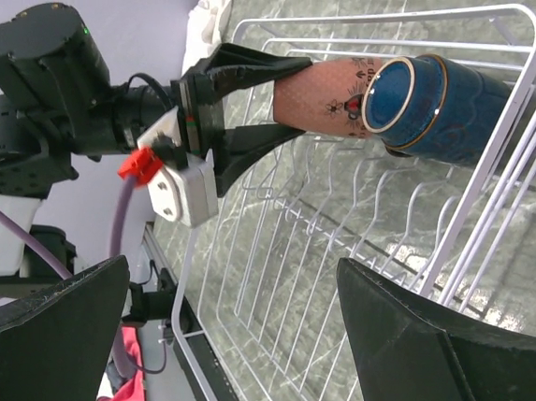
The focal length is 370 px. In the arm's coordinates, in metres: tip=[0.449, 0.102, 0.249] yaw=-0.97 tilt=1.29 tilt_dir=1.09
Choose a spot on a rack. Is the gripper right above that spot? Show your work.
Rack: pixel (333, 207)
Where the gripper would land: (507, 267)
Offset right in the picture ≈ -0.174 m
Offset up in the picture ≈ 0.070 m
Picture right, in the arm's axes = (cos(yaw), sin(yaw)) = (cos(-0.97), sin(-0.97)) = (0.565, -0.825)
Picture up, in the arm's axes = (-sin(yaw), cos(yaw)) = (0.825, 0.565)
Move = offset right × picture right + offset up × picture up = -0.174 × (0.565, -0.825) + 0.070 × (0.825, 0.565) = (-0.041, 0.183) m
Goal = tip + move = (0.449, 0.102) + (-0.041, 0.183) = (0.408, 0.285) m
Length of the move = √((-0.041)² + 0.183²) = 0.188 m
Lined up (within 0.02 m)? 0.188 ≥ 0.02, so no
